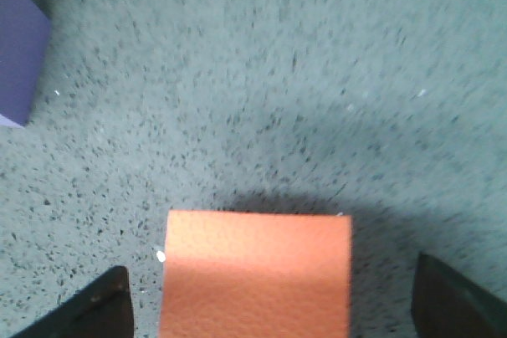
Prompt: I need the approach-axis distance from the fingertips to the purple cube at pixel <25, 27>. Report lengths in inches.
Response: about 4.3 inches

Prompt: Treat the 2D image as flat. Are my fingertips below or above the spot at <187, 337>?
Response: above

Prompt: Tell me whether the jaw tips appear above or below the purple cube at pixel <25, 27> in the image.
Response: below

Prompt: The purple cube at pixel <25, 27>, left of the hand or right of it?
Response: left

